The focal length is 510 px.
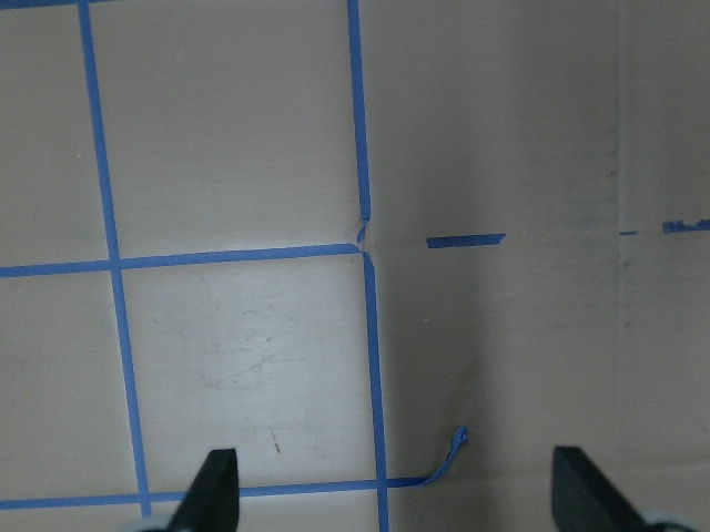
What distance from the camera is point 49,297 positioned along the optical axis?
0.495 meters

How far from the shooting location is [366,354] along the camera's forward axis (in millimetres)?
502

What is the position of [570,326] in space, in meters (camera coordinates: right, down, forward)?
(0.205, 0.059, 0.498)

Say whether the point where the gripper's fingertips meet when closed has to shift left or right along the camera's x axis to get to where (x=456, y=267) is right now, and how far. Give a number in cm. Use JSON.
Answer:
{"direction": "right", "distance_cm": 8.1}

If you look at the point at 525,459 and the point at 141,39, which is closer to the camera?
the point at 141,39

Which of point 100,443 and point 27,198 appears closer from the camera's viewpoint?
point 27,198

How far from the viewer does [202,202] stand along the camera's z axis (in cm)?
48.3

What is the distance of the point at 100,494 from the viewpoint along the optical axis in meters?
0.523

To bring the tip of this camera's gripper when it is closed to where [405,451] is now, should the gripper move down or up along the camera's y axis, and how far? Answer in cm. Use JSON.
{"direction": "down", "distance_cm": 12.9}

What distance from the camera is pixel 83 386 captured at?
50.7 centimetres

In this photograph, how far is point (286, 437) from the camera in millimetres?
514

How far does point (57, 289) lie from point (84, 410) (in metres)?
0.124

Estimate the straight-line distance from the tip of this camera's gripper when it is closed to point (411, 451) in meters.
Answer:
0.380

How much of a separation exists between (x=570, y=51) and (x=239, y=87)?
0.303 m

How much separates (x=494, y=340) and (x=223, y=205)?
0.290 metres

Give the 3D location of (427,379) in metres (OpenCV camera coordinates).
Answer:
(0.067, 0.113, 0.506)

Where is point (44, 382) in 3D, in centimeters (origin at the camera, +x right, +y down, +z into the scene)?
(-31.2, 11.7, 50.7)

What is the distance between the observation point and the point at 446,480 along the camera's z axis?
0.520 m

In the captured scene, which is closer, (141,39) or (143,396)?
(141,39)

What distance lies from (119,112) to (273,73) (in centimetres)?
14.7

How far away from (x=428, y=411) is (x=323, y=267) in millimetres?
178

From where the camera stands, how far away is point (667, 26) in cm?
46.0

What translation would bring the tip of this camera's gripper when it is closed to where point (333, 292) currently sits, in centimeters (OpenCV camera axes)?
(-3.7, -3.3, 33.4)

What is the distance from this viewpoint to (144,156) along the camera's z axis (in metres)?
0.477

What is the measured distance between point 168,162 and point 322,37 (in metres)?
0.182
